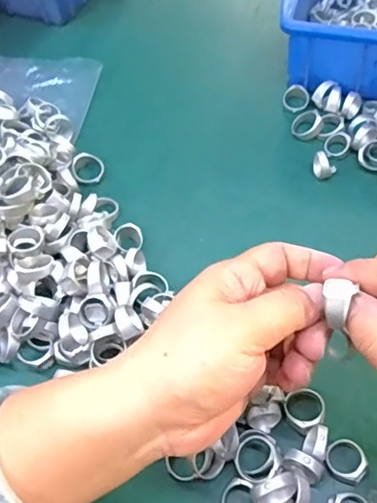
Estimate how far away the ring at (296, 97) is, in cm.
46.2
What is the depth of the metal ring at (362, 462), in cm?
29.2
